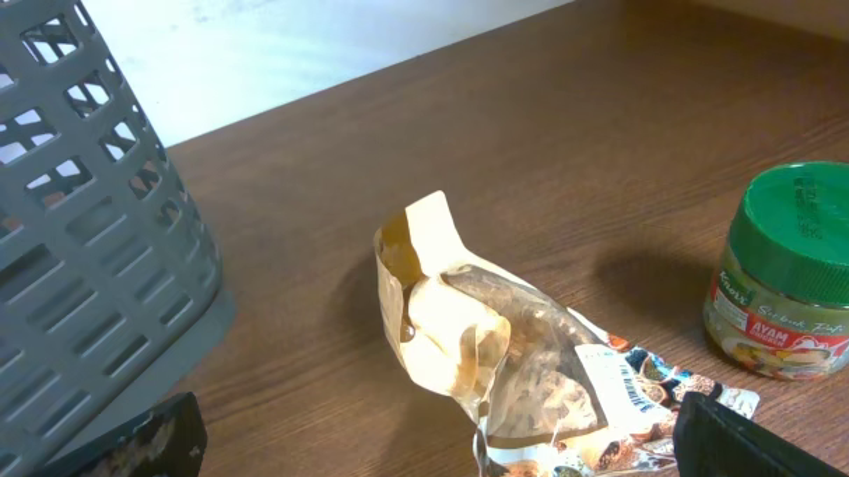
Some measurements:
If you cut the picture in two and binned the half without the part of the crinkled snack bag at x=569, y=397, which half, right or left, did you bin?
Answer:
left
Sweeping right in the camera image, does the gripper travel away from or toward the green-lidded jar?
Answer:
toward
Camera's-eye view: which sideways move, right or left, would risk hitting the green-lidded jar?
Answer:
right
